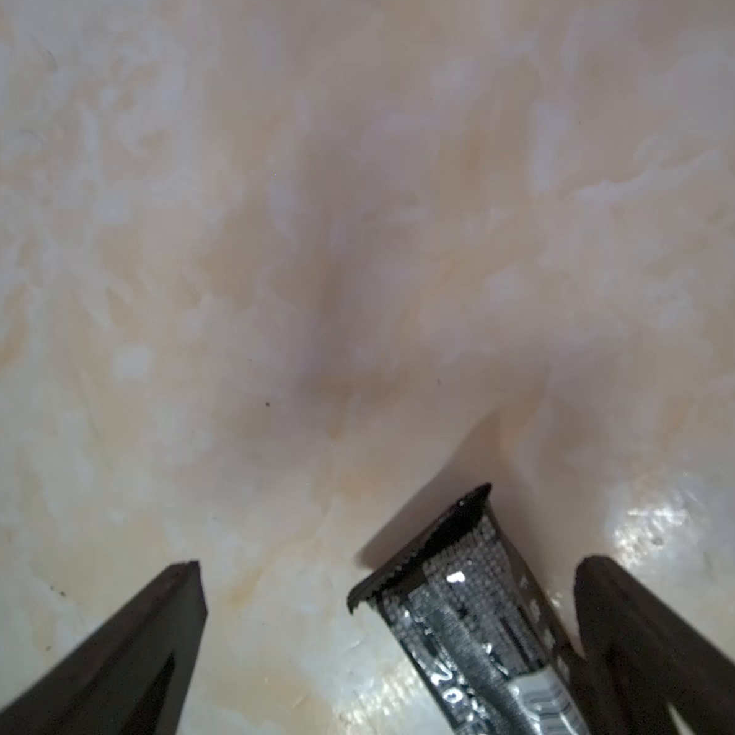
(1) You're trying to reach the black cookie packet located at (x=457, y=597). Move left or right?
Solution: right
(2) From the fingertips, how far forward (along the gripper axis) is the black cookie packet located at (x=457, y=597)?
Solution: 0.010 metres
